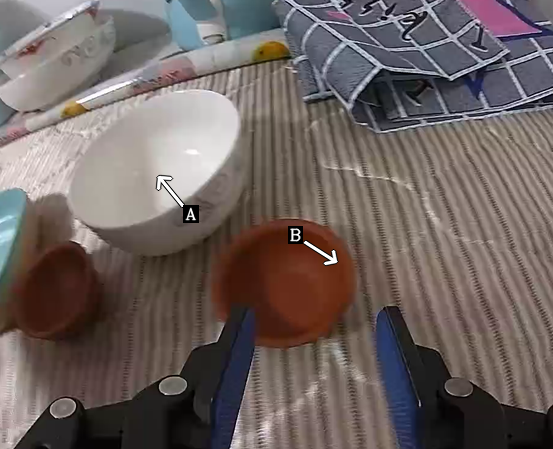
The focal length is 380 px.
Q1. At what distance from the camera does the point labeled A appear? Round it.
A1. 27 cm.

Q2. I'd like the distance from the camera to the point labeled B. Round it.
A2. 19 cm.

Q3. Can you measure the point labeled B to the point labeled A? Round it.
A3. 15 cm.

